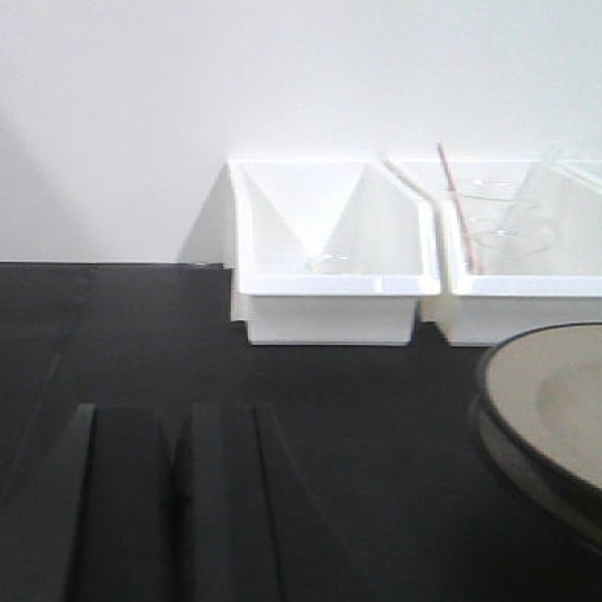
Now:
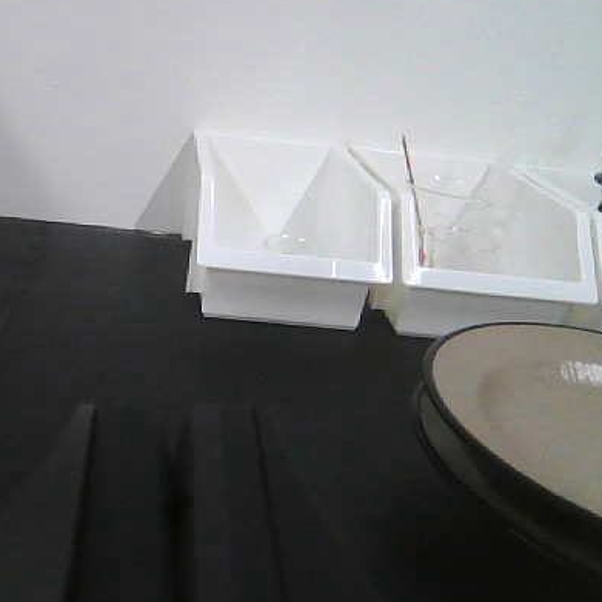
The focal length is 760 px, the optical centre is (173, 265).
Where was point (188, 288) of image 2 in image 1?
[233, 317]
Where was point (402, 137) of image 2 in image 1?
[438, 145]
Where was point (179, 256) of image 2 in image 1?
[222, 286]
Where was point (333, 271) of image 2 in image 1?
[378, 288]
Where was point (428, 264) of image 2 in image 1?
[477, 271]
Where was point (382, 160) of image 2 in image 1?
[419, 170]
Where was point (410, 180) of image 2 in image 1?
[450, 188]
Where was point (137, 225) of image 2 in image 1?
[179, 259]
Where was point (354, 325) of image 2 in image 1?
[406, 340]
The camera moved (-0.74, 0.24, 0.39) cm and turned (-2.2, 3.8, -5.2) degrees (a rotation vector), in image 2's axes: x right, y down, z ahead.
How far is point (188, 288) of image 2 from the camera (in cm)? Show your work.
Same point in image 1: (233, 317)
Lens distortion: small
Without the rotation = (233, 317) rotated by (2.2, -3.8, 5.2) degrees = (179, 291)
Disparity in x = 179 - 188 = -9 px, too small to triangulate
Depth by eye: about 66.6 cm
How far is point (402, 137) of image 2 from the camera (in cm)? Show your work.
Same point in image 1: (438, 145)
Lens distortion: small
Without the rotation = (438, 145) rotated by (2.2, -3.8, 5.2) degrees = (395, 140)
Disparity in x = 395 - 402 = -7 px, too small to triangulate
Depth by eye: about 78.6 cm
